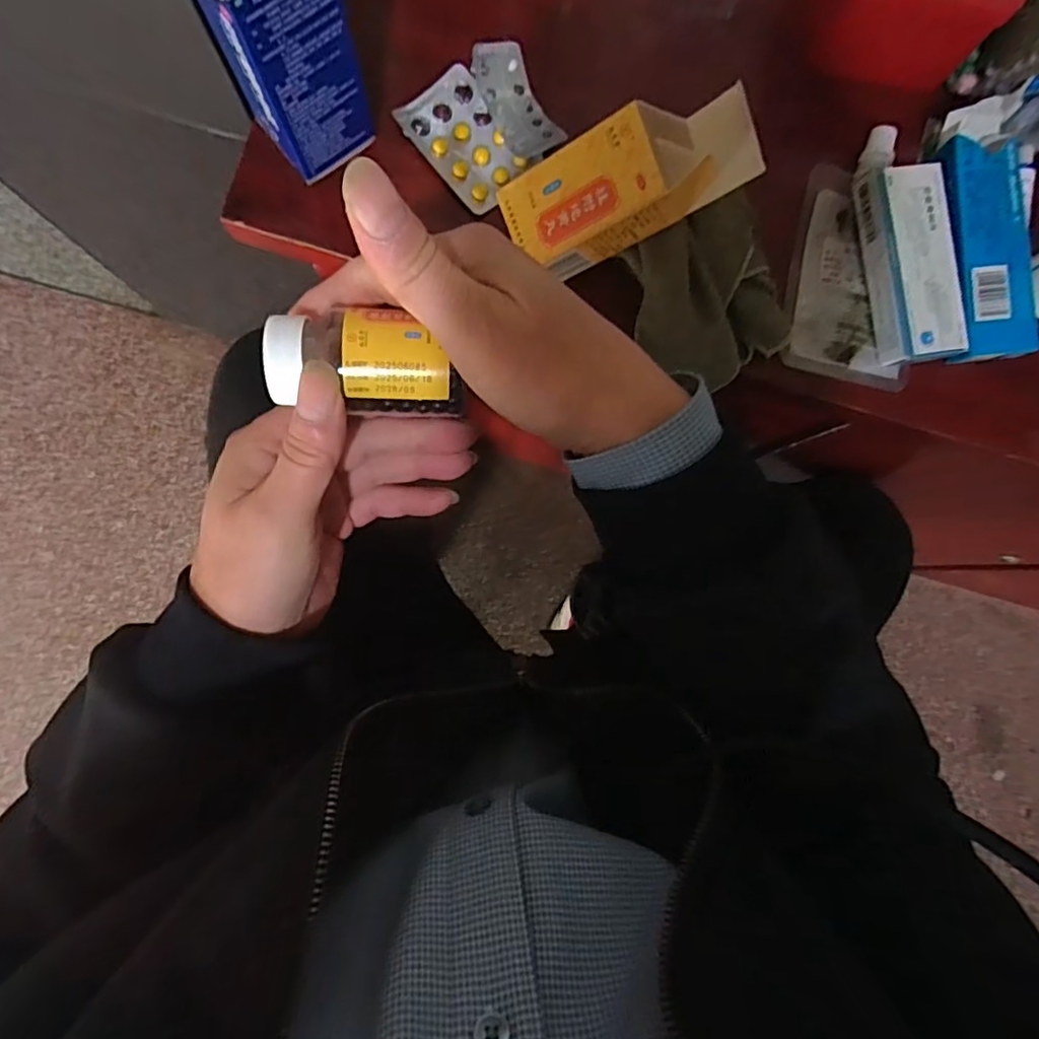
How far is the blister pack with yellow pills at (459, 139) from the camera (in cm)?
36.2
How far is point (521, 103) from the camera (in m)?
0.36
